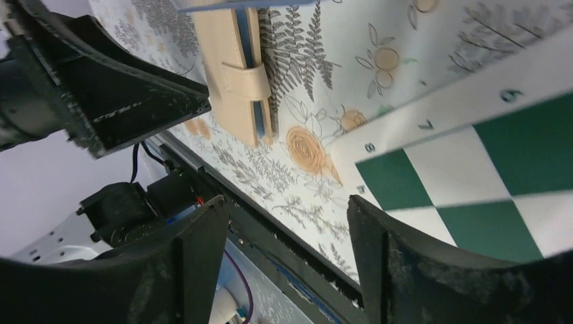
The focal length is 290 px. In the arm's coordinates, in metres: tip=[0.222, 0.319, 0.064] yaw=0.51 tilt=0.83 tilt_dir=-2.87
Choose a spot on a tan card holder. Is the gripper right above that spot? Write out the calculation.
Tan card holder: pixel (237, 84)
Spot straight below the gripper: (358, 152)
Offset right in the picture ≈ -0.086 m
Offset up in the picture ≈ 0.025 m
Picture right, in the arm's axes = (cos(yaw), sin(yaw)) = (cos(0.51), sin(0.51)) = (0.873, 0.488)
Picture up, in the arm's axes = (-sin(yaw), cos(yaw)) = (-0.488, 0.873)
Move = offset right × picture right + offset up × picture up = -0.086 × (0.873, 0.488) + 0.025 × (-0.488, 0.873) = (-0.087, -0.020) m
New position = tip + move = (0.222, 0.319) + (-0.087, -0.020) = (0.135, 0.299) m
Distance to move = √((-0.087)² + (-0.020)²) = 0.089 m
Lined up (within 0.02 m)? 0.089 ≥ 0.02, so no
